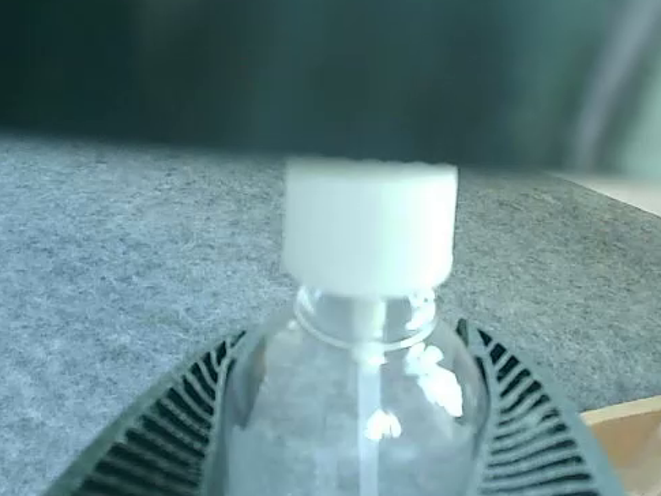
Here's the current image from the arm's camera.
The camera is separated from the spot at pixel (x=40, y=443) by 9.7 inches.
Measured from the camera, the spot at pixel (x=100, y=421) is 10.2 inches away.
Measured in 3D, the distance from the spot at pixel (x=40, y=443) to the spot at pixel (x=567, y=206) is 13.9 inches.
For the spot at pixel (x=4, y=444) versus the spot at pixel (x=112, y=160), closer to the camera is the spot at pixel (x=4, y=444).
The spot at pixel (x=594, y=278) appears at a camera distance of 14.7 inches.
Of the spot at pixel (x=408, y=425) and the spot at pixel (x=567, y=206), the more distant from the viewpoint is the spot at pixel (x=567, y=206).
